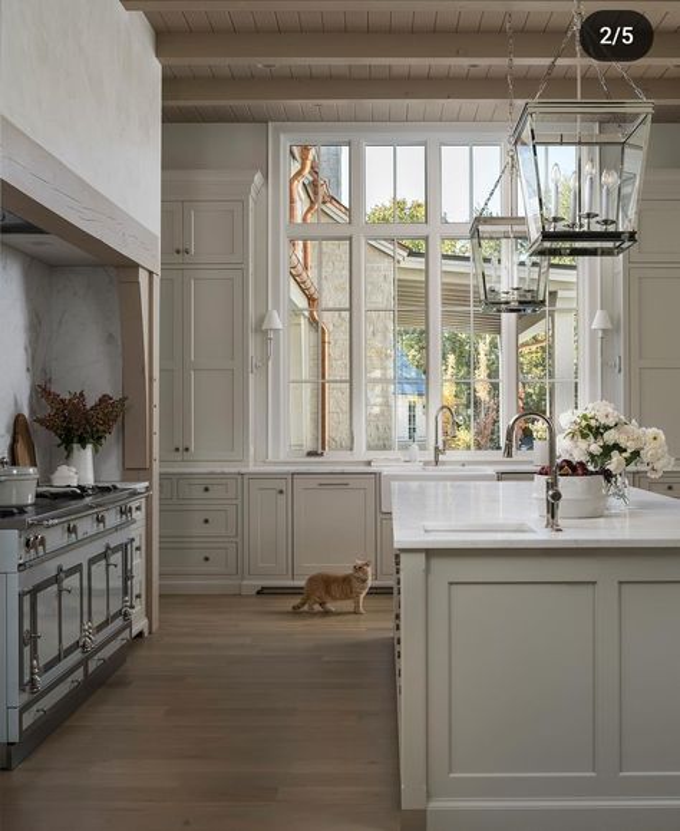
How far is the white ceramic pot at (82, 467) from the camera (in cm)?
491.0
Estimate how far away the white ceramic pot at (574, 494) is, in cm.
344.1
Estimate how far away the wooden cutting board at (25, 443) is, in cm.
477.0
